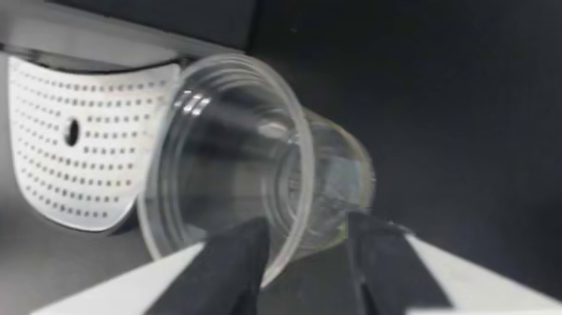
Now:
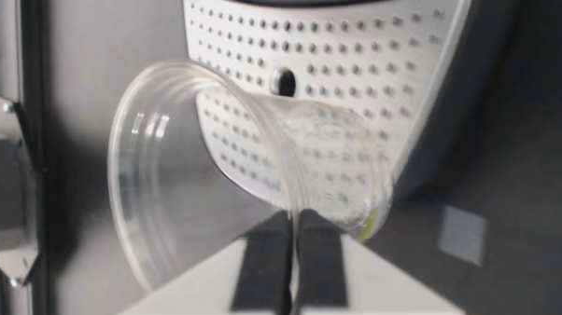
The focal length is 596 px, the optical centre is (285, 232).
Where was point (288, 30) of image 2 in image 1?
[76, 90]
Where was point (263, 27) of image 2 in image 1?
[61, 87]
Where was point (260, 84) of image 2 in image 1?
[57, 129]
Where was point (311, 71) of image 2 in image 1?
[89, 120]
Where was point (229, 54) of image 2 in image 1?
[37, 107]
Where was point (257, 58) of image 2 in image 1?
[56, 110]
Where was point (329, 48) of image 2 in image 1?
[101, 104]
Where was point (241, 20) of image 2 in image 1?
[46, 82]
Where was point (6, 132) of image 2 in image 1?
out of view
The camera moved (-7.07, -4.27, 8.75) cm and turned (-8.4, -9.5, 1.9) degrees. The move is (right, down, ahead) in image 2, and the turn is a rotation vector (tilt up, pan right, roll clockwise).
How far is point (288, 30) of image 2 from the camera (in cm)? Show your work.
In image 1: (76, 90)
Lens distortion: small
Without the rotation = (76, 90) rotated by (8.4, 9.5, -1.9) degrees = (169, 8)
Disparity in x = 169 - 288 = -119 px
Pixels from centre = 169 - 285 = -116 px
Depth = (focal length × move right - pixels from centre × move ahead) / disparity = (596 × (-7.07) - (-116) × 8.75) / (-119) = (-4213.72 - (-1015)) / (-119) = -3198.72 / (-119) = 26.9 cm
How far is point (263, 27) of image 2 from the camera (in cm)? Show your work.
In image 1: (61, 87)
Lens distortion: small
Without the rotation = (61, 87) rotated by (8.4, 9.5, -1.9) degrees = (155, 6)
Disparity in x = 155 - 263 = -108 px
Pixels from centre = 155 - 285 = -130 px
Depth = (focal length × move right - pixels from centre × move ahead) / disparity = (596 × (-7.07) - (-130) × 8.75) / (-108) = (-4213.72 - (-1137.5)) / (-108) = -3076.22 / (-108) = 28.5 cm
